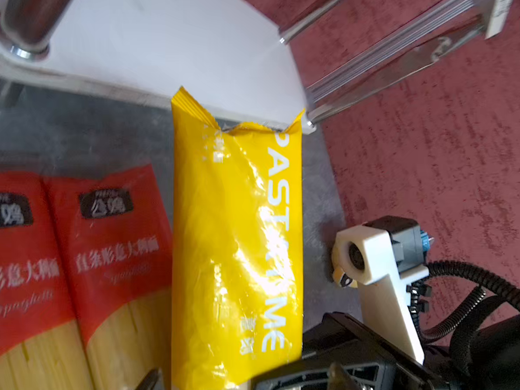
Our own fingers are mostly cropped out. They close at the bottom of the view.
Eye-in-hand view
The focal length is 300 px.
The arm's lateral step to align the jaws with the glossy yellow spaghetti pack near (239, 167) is 0.002 m left.
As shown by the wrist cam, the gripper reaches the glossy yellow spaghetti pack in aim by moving up.
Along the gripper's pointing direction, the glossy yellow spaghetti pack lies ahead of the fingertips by 0.093 m.
